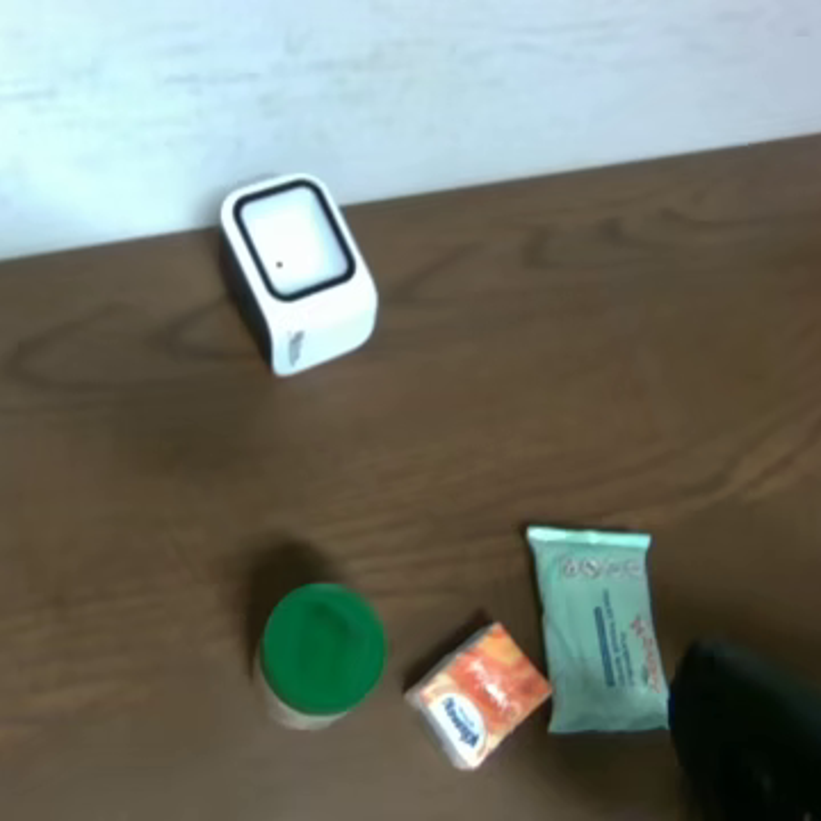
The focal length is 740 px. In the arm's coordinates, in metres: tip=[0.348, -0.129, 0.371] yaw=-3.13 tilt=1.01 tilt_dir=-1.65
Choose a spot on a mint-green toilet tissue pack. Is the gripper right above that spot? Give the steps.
Mint-green toilet tissue pack: at (607, 671)
Where the gripper would land: (213, 817)
Gap right in the image ≈ 0.237 m
Gap up in the image ≈ 0.080 m
Image right, in the arm's axes = (cos(yaw), sin(yaw)) = (cos(-3.13), sin(-3.13)) = (-1.000, -0.012)
Image up, in the arm's axes = (-sin(yaw), cos(yaw)) = (0.012, -1.000)
Move = gap right * image right + gap up * image up = 0.237 * (-1.000, -0.012) + 0.080 * (0.012, -1.000) = (-0.236, -0.083) m
New position = tip + move = (0.348, -0.129) + (-0.236, -0.083) = (0.112, -0.212) m
Distance to move = sqrt((-0.236)^2 + (-0.083)^2) = 0.250 m
Lined up (within 0.02 m)? 0.250 >= 0.02, so no
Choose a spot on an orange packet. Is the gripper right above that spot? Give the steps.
Orange packet: at (484, 687)
Where the gripper would land: (213, 817)
Gap right in the image ≈ 0.156 m
Gap up in the image ≈ 0.068 m
Image right, in the arm's axes = (cos(yaw), sin(yaw)) = (cos(-3.13), sin(-3.13)) = (-1.000, -0.012)
Image up, in the arm's axes = (-sin(yaw), cos(yaw)) = (0.012, -1.000)
Move = gap right * image right + gap up * image up = 0.156 * (-1.000, -0.012) + 0.068 * (0.012, -1.000) = (-0.155, -0.070) m
New position = tip + move = (0.348, -0.129) + (-0.155, -0.070) = (0.193, -0.199) m
Distance to move = sqrt((-0.155)^2 + (-0.070)^2) = 0.170 m
Lined up (within 0.02 m)? 0.170 >= 0.02, so no
